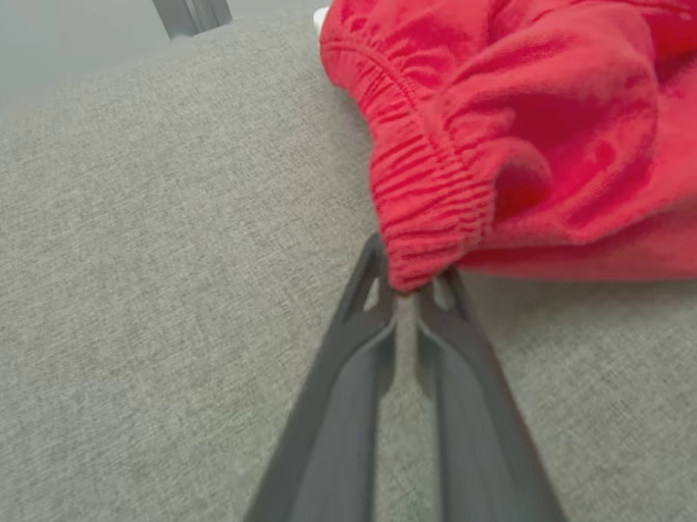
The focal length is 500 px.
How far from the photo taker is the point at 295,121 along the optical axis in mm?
217

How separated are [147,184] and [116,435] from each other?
10.4 centimetres

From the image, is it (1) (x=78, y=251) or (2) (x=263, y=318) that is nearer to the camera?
(2) (x=263, y=318)

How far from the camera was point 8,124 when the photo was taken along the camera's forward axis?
27.1 cm

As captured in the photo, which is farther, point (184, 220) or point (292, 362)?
point (184, 220)

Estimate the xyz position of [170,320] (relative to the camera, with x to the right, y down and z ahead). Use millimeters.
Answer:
(-55, 18, 162)

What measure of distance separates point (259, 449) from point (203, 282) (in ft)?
0.195

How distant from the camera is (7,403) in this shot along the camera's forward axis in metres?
0.153

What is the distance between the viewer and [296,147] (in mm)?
205

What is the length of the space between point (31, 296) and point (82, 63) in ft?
1.600

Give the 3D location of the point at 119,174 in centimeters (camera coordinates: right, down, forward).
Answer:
(-9.6, -3.7, 21.4)

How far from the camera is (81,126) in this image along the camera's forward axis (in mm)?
249

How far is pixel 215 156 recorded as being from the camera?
0.691 feet

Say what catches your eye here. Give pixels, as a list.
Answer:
- pinched waistband [420, 217]

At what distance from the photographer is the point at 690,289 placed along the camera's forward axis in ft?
0.465

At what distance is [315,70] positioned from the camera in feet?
0.799

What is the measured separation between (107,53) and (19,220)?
1.459 ft

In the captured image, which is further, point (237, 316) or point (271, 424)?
point (237, 316)
